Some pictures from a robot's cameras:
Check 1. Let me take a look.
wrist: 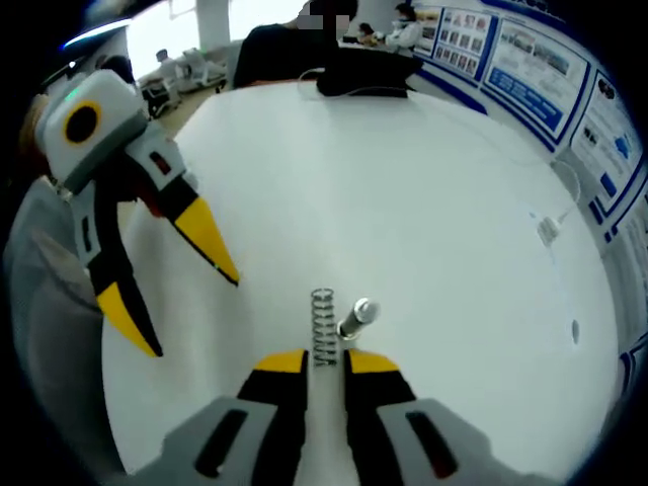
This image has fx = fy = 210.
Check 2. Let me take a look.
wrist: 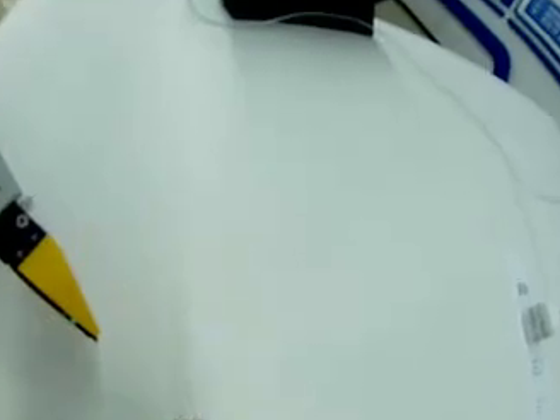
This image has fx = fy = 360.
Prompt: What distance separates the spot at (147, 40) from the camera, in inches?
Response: That's 13.2 inches.

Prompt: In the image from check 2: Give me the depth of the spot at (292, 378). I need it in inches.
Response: It's roughly 7.8 inches from the lens.

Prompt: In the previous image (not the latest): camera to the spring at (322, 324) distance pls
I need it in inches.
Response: The spring at (322, 324) sits about 5.5 inches away.

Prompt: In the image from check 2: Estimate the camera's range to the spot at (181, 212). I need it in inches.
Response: 9.2 inches, roughly.

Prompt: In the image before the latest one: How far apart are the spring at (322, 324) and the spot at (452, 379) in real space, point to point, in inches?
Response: I'd say 4.4 inches.

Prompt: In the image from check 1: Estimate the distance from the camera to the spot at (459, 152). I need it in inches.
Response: 11.3 inches.

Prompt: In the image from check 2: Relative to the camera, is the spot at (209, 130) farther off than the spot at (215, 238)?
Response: Yep

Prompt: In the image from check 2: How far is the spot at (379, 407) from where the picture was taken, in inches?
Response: 8.1 inches.

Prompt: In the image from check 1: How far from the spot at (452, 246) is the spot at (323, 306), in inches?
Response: Close to 5.4 inches.

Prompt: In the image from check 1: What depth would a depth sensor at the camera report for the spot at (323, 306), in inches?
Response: It's 5.8 inches away.

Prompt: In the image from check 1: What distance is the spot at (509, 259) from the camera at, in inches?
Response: Close to 7.1 inches.

